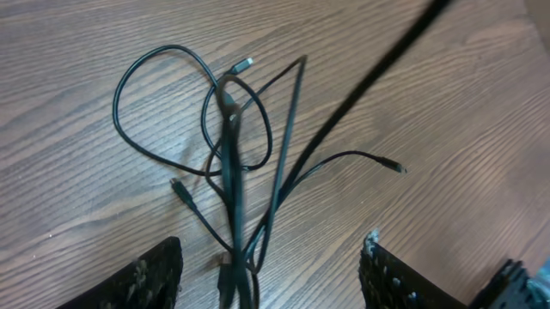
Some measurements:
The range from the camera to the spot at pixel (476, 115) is 500 mm.
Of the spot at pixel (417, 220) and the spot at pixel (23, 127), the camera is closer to the spot at pixel (23, 127).
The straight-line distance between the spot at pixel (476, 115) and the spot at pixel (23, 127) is 645 mm.
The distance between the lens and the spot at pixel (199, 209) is 301 mm.
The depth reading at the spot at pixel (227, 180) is 317 mm.
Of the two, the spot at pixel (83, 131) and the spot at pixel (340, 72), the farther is the spot at pixel (340, 72).
